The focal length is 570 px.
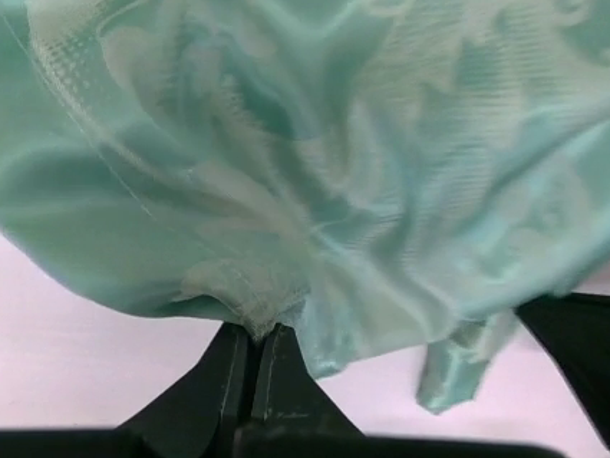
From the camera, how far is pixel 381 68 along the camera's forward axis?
20.6 cm

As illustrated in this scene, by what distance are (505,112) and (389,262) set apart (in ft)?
0.23

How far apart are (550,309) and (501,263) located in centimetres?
4.2

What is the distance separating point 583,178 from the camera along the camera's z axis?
24.5cm

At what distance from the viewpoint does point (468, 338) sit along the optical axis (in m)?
0.28

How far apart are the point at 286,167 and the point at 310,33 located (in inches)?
1.75

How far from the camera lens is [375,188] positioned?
0.21 m

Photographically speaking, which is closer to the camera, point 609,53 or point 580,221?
point 609,53

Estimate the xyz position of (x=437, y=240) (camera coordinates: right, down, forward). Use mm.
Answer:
(54, 5, 233)

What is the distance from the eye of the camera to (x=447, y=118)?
0.22 m

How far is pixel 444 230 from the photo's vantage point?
0.23 meters

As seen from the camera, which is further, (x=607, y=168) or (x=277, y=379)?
(x=607, y=168)

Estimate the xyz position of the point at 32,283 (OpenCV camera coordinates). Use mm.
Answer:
(-101, 20, 203)

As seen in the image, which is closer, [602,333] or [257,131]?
[257,131]

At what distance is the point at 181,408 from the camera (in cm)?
8.6

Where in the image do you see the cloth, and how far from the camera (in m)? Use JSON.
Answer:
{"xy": [293, 138], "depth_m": 0.199}

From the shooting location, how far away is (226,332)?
13.2 cm
